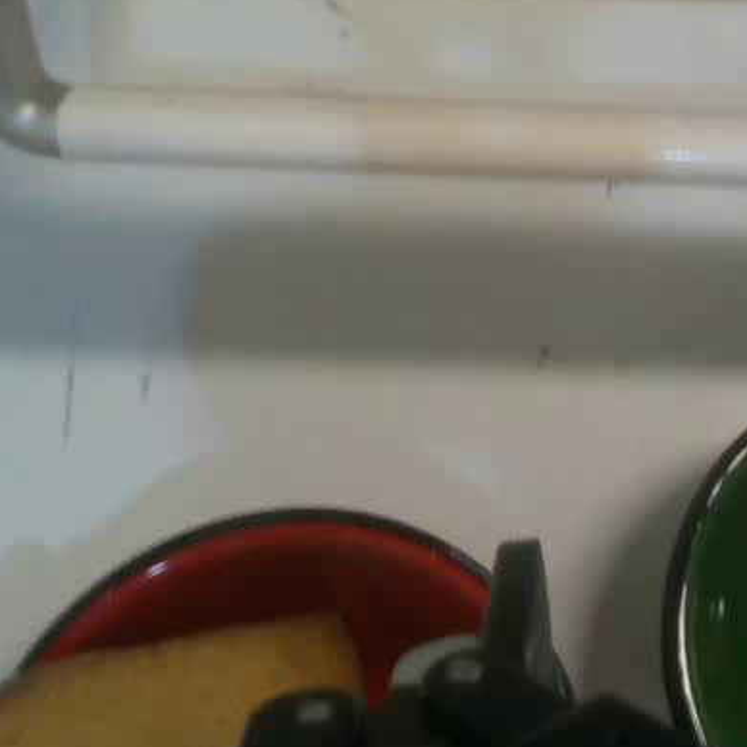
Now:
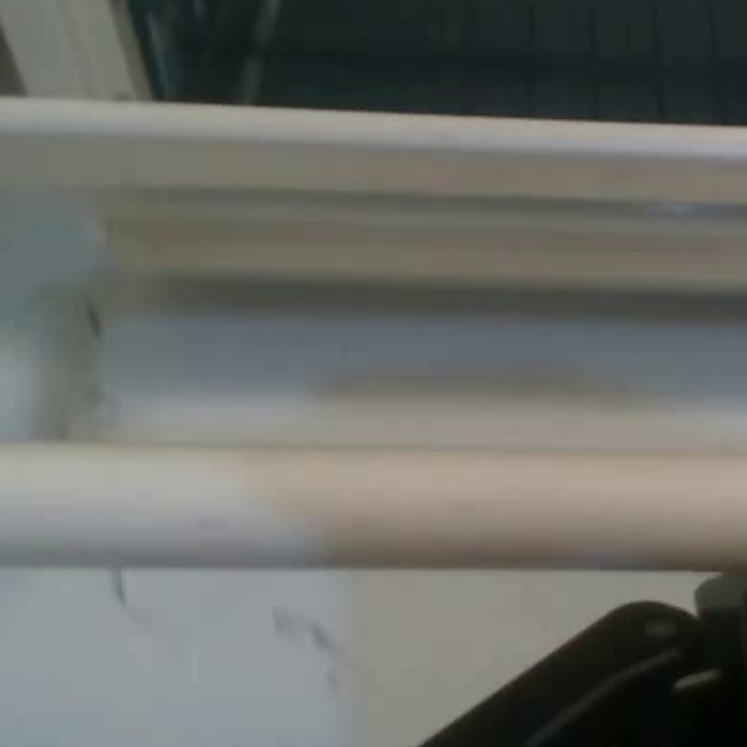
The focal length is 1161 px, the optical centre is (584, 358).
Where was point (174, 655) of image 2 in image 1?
[216, 18]
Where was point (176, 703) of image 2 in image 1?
[221, 54]
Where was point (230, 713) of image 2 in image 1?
[263, 64]
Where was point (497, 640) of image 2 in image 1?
[471, 23]
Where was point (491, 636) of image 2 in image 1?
[466, 20]
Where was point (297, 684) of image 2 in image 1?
[314, 46]
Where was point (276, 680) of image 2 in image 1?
[297, 42]
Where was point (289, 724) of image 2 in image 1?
[310, 75]
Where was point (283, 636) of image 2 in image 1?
[301, 9]
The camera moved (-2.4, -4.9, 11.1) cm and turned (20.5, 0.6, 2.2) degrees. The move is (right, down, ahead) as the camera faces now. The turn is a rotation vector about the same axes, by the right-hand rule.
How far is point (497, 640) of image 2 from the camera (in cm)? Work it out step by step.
In image 1: (471, 23)
Lens distortion: small
Corrected for the turn = (471, 23) rotated by (-20.5, -0.6, -2.2) degrees = (458, 452)
Disparity in y = 452 - 640 = -188 px
Pixels from centre = 452 - 358 = 94 px
Depth = (focal length · move down - pixels from centre · move ahead) / disparity = (1161 · (-4.9) - 94 · 11.1) / (-188) = (-5688.9 - 1043.4) / (-188) = -6732.3 / (-188) = 35.8 cm
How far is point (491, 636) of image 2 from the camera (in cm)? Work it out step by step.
In image 1: (466, 20)
Lens distortion: small
Corrected for the turn = (466, 20) rotated by (-20.5, -0.6, -2.2) degrees = (454, 449)
Disparity in y = 449 - 636 = -187 px
Pixels from centre = 449 - 358 = 91 px
Depth = (focal length · move down - pixels from centre · move ahead) / disparity = (1161 · (-4.9) - 91 · 11.1) / (-187) = (-5688.9 - 1010.1) / (-187) = -6699 / (-187) = 35.8 cm
